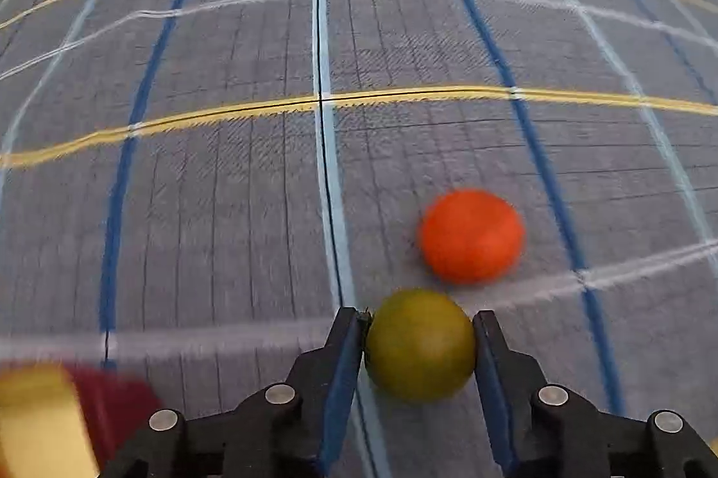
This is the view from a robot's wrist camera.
| more distant: the green fruit at (421,345) or the orange at (471,232) | the orange |
| the orange at (471,232) physical width | 3.9 cm |
| distance the orange at (471,232) to the green fruit at (421,345) | 5.1 cm |
